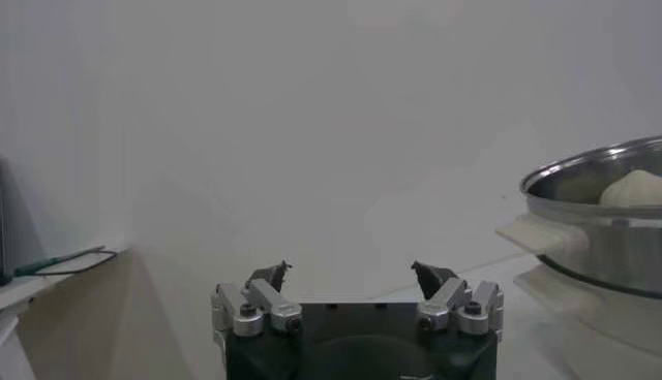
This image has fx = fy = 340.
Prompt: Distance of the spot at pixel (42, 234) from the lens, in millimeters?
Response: The camera sees the spot at pixel (42, 234) at a depth of 657 millimeters.

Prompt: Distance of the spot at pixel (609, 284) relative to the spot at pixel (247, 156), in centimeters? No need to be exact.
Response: distance from the spot at pixel (247, 156) to the spot at pixel (609, 284) is roughly 57 centimeters

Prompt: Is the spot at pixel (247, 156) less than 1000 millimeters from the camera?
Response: Yep.

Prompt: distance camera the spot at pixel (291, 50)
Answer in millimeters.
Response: The range from the camera to the spot at pixel (291, 50) is 633 millimeters.

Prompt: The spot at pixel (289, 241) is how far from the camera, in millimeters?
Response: The distance between the lens and the spot at pixel (289, 241) is 690 millimeters.

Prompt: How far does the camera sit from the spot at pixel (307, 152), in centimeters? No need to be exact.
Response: Along the camera's viewing axis, the spot at pixel (307, 152) is 66 centimeters out.

